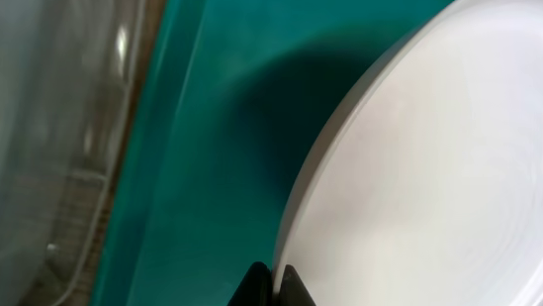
> What distance is there between the spot at pixel [138, 268] and the spot at pixel [83, 220]?
Options: 19 mm | 36 mm
36 mm
> Between the spot at pixel [264, 155] and the spot at pixel [88, 260], how far is it?
Options: 99 mm | 64 mm
99 mm
> Could you check which is nearer to the camera, the spot at pixel [467, 111] or the spot at pixel [205, 27]?
Options: the spot at pixel [467, 111] | the spot at pixel [205, 27]
the spot at pixel [467, 111]
> Estimate the true distance between the spot at pixel [150, 218] and the spot at pixel [205, 27].
Options: 142 mm | 64 mm | 43 mm | 95 mm
95 mm
> Less than 300 mm from the camera: is that where the spot at pixel [88, 260] is?
Options: No | Yes
Yes
